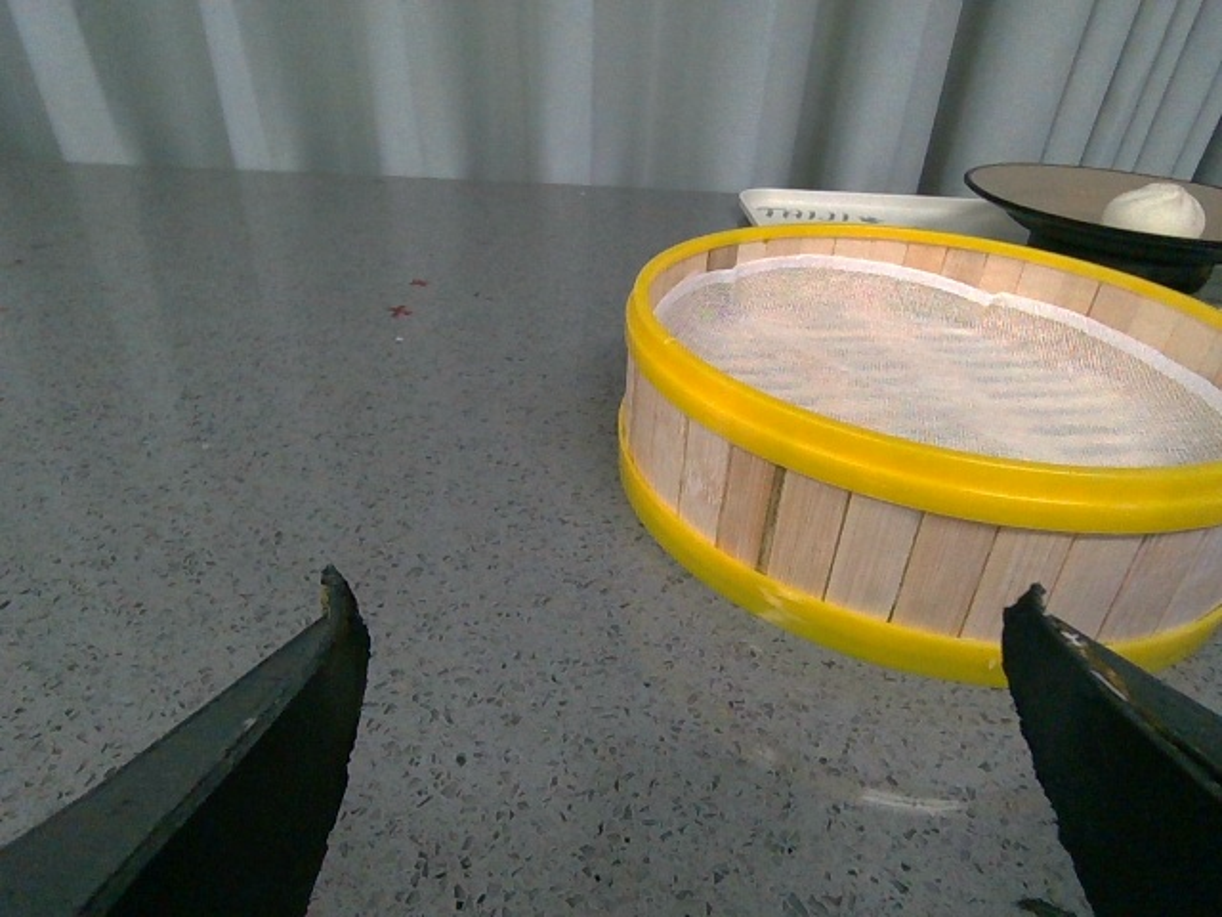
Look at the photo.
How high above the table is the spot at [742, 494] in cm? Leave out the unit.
3.9
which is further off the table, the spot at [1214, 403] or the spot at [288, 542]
spot at [1214, 403]
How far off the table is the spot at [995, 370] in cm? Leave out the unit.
2.9
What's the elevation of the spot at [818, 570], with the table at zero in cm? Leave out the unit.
2.5
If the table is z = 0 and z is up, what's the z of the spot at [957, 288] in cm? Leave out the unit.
4.6
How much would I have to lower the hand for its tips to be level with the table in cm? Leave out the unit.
8.5
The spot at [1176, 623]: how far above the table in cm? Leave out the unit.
1.9
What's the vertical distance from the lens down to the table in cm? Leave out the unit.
15.7
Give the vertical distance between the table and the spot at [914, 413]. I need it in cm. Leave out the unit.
3.0
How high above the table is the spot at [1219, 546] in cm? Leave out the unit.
4.5
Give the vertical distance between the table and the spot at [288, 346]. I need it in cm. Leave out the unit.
0.0
